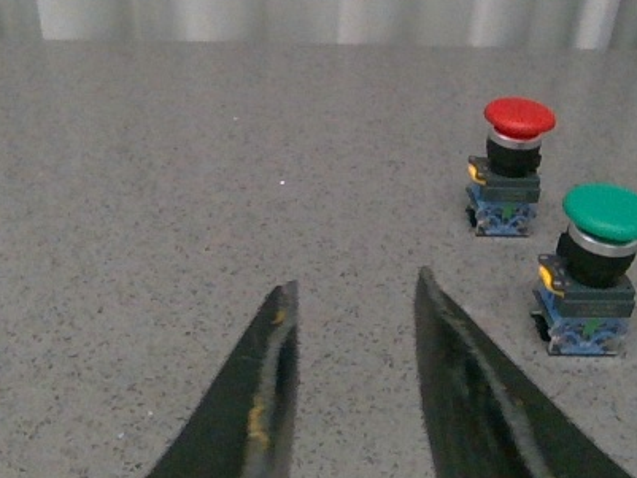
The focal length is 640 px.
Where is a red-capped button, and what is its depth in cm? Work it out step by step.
Location: (518, 118)
Edges: (486, 118), (555, 118)
Span in pixels = 555 - 486 = 69 px
Physical span: about 3.6 cm
Distance from the camera = focal length * physical span / span in pixels = 640 * 3.6 / 69 = 33.4 cm
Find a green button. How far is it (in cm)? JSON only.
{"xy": [613, 213], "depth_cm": 26.1}
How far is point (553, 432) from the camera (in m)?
0.068
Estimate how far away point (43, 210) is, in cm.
39.5
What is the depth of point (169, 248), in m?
0.360
